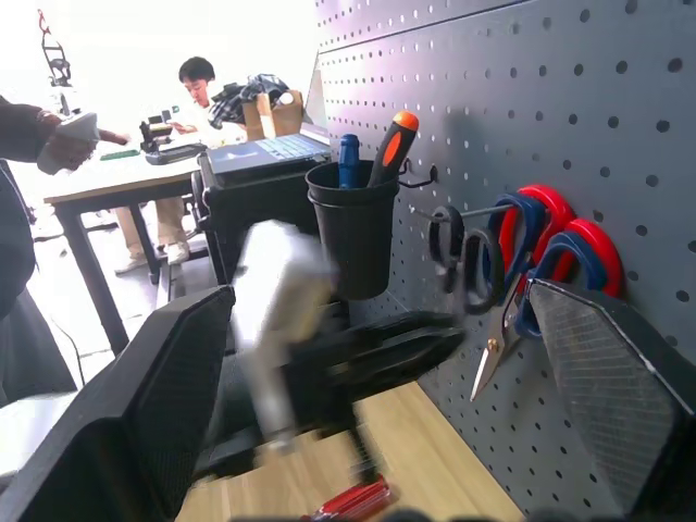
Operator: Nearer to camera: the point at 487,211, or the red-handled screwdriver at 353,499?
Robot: the point at 487,211
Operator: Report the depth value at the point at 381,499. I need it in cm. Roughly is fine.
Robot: 38 centimeters
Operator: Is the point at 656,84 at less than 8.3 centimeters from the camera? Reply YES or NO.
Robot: NO
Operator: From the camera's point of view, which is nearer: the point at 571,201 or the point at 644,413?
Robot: the point at 644,413
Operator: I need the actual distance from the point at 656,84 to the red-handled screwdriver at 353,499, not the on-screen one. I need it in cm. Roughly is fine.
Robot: 36 centimeters
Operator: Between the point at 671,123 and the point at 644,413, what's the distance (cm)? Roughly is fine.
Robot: 16 centimeters
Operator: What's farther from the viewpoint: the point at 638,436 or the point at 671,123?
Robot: the point at 671,123
